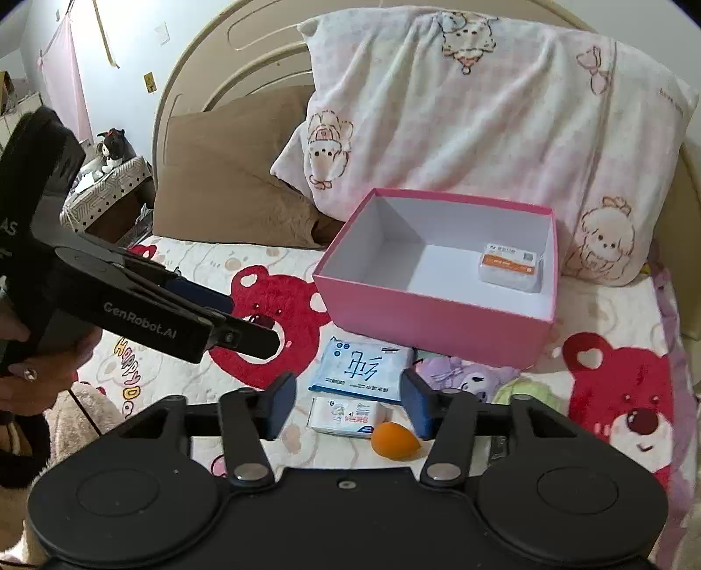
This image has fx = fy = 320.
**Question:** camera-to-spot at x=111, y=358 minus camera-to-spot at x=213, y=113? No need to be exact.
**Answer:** Estimated -15 cm.

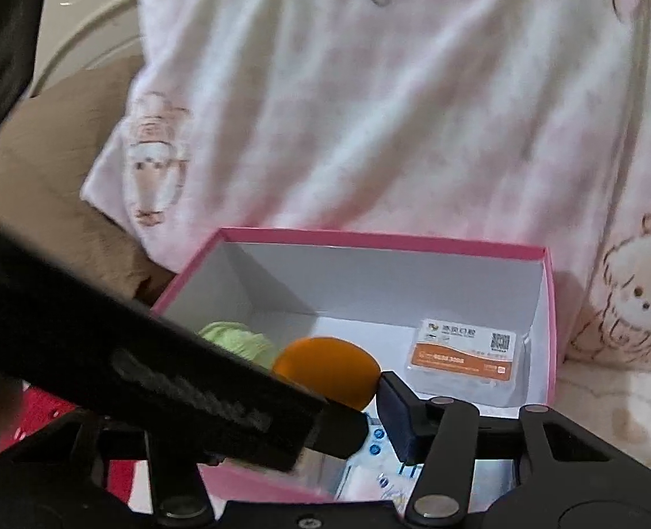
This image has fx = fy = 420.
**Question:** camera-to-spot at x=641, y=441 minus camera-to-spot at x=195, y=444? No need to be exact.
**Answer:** Estimated 17 cm.

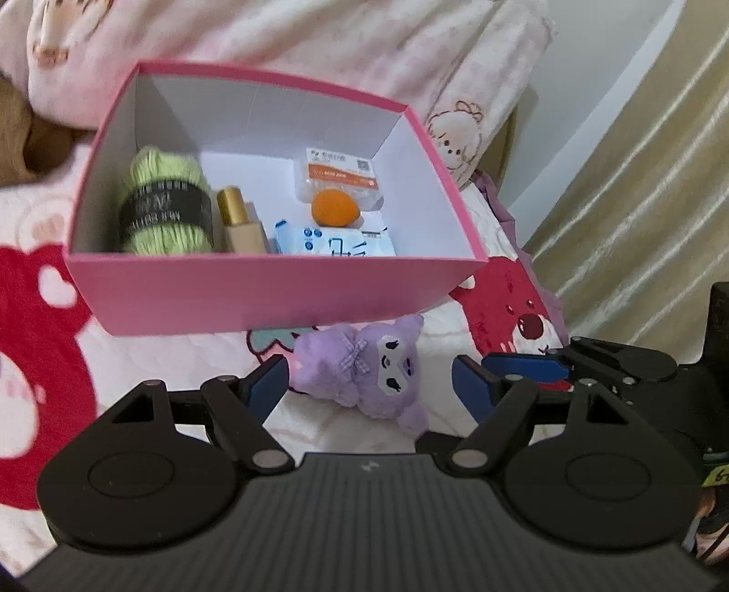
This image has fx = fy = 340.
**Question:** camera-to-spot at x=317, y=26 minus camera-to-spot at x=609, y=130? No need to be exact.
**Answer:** Estimated -29 cm.

